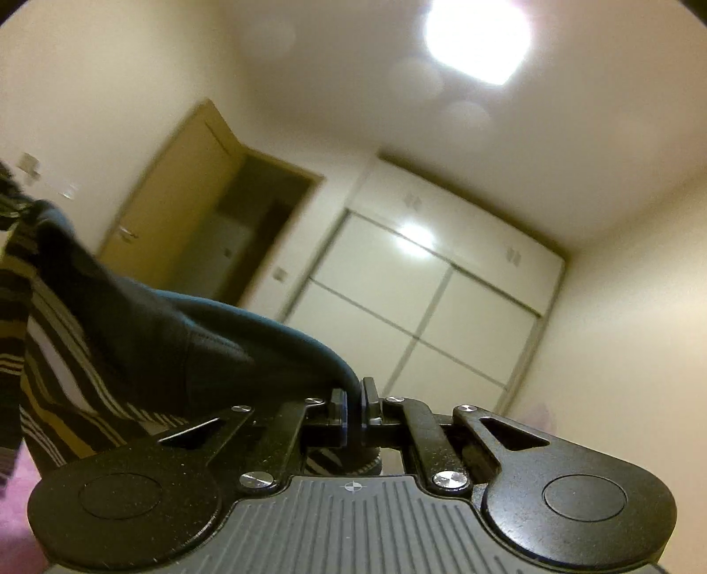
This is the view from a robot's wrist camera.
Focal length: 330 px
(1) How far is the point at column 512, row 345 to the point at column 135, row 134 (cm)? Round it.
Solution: It comes to 312 cm.
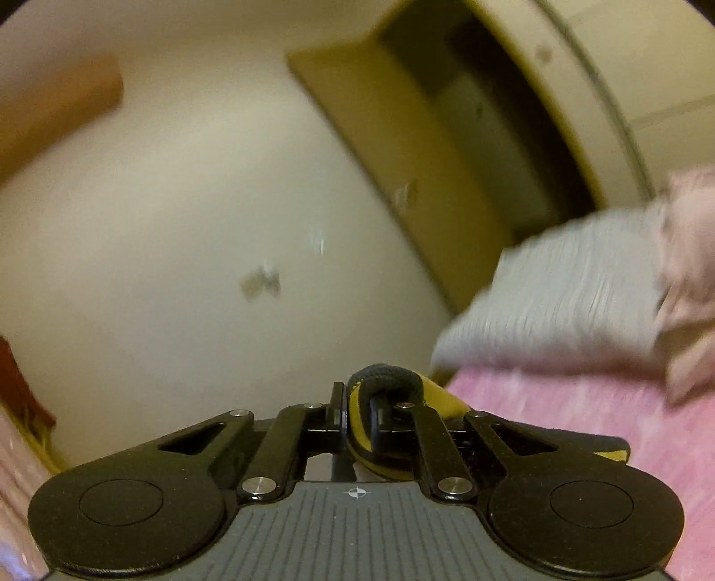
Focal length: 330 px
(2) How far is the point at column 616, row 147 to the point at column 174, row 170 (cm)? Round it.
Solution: It comes to 233 cm.
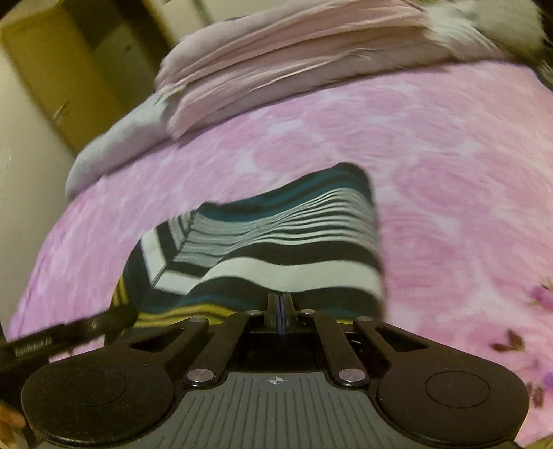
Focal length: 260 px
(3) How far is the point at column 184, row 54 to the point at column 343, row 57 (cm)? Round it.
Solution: It comes to 41 cm.
